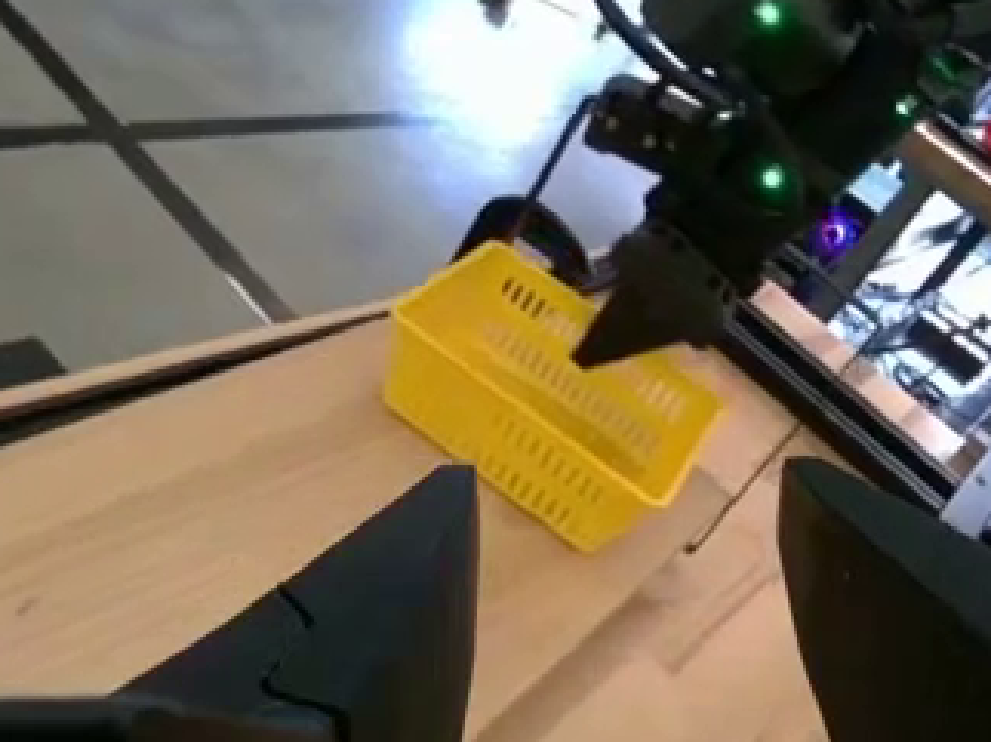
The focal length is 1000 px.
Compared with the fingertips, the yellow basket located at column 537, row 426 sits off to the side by 1.1 cm to the left.
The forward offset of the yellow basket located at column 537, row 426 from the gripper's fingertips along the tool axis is 32.7 cm.
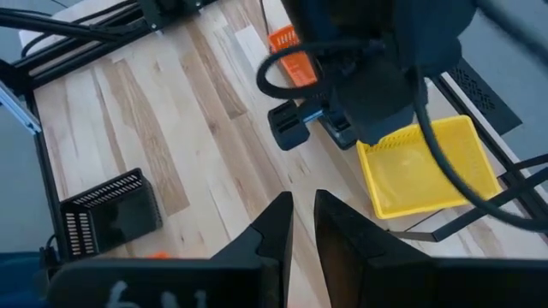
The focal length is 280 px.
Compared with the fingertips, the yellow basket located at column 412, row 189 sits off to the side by 18.7 cm to the right.
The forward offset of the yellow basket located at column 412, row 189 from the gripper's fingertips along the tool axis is 26.7 cm.
